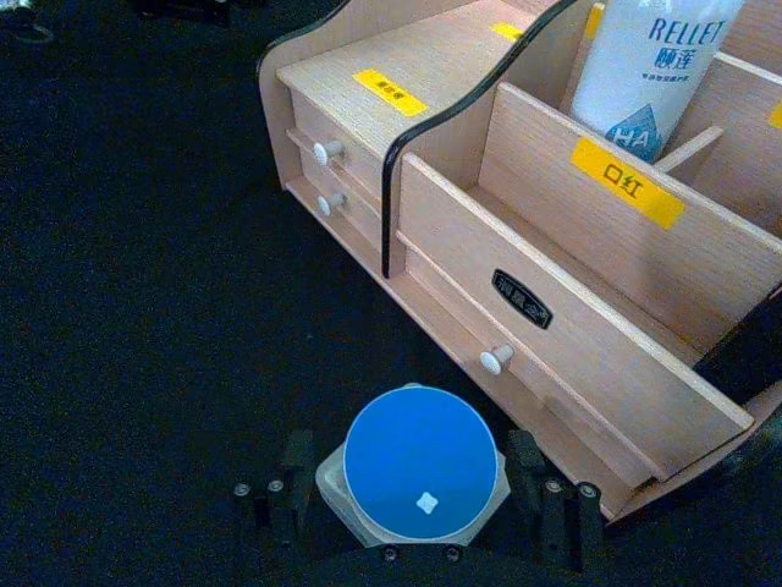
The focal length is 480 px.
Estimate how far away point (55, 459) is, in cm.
21.9
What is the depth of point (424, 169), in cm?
20.7
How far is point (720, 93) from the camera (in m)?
0.203
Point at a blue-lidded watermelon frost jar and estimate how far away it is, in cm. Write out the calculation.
Location: (423, 461)
Endpoints: (354, 419), (479, 531)
Size in pixels = sqrt((479 - 354)^2 + (531 - 419)^2) = 168 px
Real size: about 5.7 cm
Distance from the camera = focal length * real size / size in pixels = 480 * 5.7 / 168 = 16.3 cm
